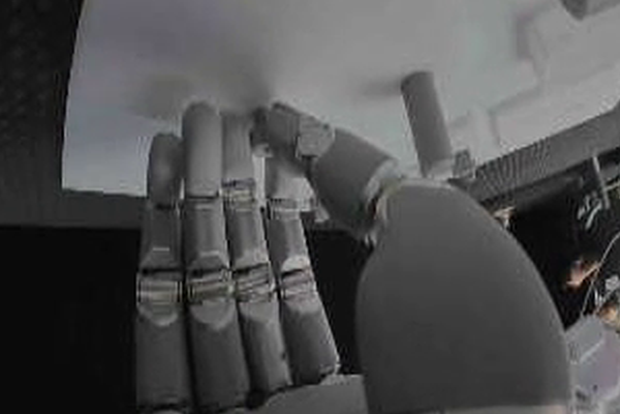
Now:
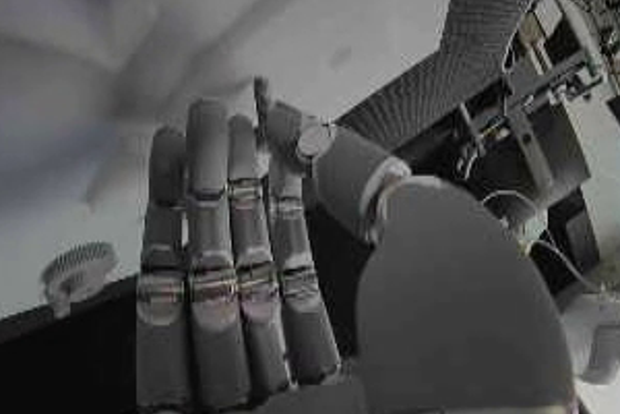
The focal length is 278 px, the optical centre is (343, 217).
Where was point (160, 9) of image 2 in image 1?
[540, 64]
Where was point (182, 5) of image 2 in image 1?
[546, 66]
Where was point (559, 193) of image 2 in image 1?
out of view
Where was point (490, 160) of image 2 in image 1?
[612, 215]
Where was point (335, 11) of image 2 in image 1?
[582, 84]
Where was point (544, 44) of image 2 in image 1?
out of view
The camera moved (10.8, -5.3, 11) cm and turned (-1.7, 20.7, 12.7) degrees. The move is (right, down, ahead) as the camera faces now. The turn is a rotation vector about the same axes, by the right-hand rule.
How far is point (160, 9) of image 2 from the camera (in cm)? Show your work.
Same point in image 1: (540, 64)
Lens distortion: too large to triangulate
Depth by eye ≈ 6.7 cm
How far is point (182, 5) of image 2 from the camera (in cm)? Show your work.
Same point in image 1: (546, 66)
Lens distortion: too large to triangulate
Depth by eye ≈ 7.1 cm
